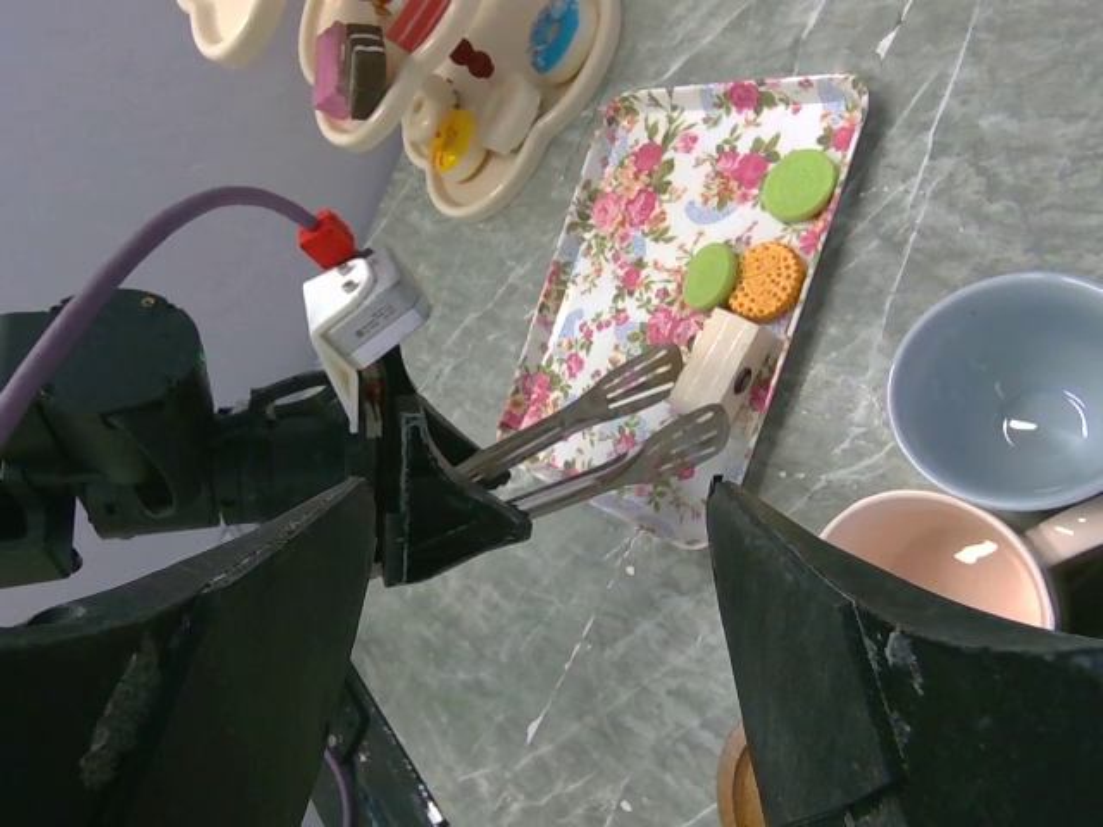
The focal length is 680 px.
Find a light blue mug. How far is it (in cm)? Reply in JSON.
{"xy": [997, 371], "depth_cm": 27.8}
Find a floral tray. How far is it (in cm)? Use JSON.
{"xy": [679, 159], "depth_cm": 48.2}
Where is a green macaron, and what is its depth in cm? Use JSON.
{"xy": [798, 188], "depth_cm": 40.5}
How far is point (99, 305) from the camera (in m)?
0.237
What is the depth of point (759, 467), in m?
0.400
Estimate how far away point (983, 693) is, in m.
0.050
